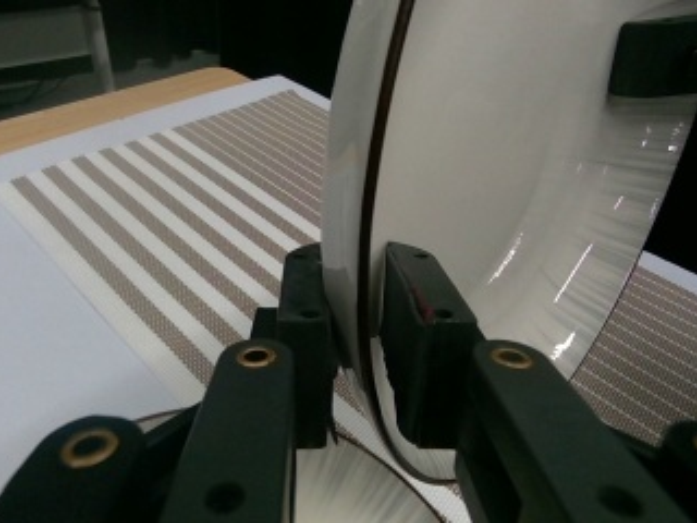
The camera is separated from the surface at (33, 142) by 15 inches.
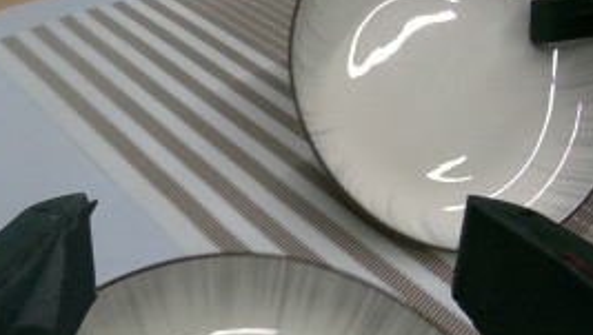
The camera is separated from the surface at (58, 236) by 3 inches.
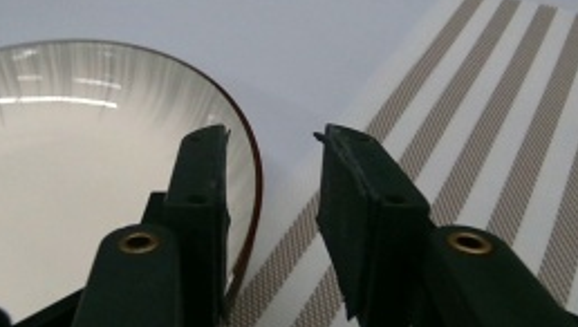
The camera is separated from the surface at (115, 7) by 13 inches.
